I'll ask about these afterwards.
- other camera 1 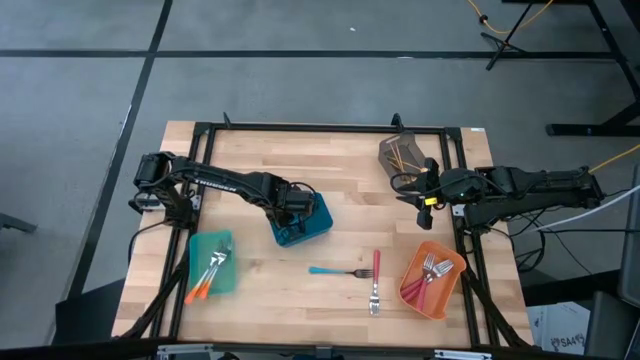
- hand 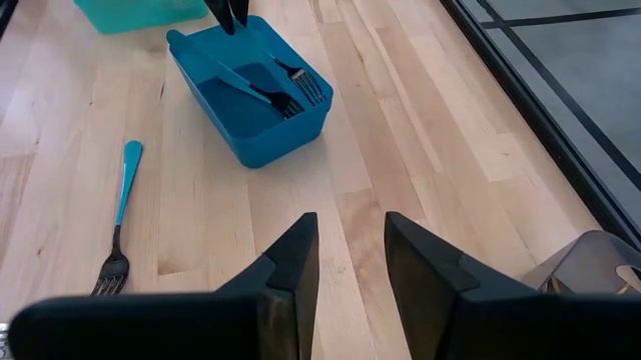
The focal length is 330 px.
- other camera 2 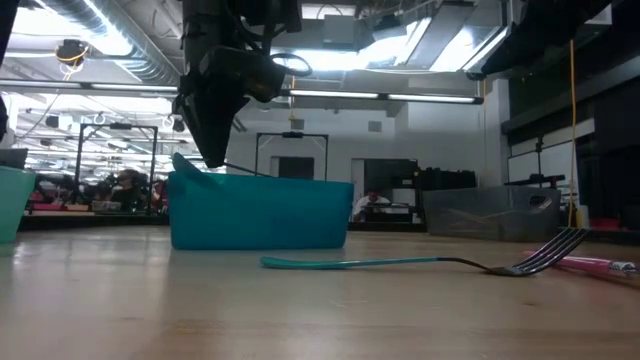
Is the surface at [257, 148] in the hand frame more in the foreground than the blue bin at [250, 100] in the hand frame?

Yes.

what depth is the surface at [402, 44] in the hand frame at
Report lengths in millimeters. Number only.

516

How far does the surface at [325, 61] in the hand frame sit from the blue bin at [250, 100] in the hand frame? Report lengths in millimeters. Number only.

134

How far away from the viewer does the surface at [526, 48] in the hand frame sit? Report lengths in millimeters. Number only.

1948

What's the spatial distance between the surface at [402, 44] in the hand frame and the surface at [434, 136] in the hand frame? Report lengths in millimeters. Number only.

188

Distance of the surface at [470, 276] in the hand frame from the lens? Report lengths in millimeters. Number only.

64

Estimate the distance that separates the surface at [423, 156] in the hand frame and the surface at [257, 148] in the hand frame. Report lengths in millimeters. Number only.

201

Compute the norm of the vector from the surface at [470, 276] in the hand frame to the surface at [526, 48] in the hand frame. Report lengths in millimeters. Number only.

2388

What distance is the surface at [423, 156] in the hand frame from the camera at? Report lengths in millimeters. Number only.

401

